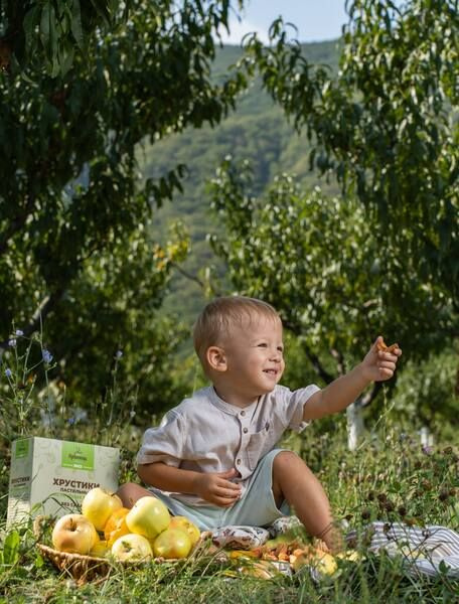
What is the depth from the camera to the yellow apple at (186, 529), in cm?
297.5
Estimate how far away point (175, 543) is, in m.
2.861
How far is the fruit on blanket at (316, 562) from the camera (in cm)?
254.9
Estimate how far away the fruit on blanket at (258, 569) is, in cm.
271.1
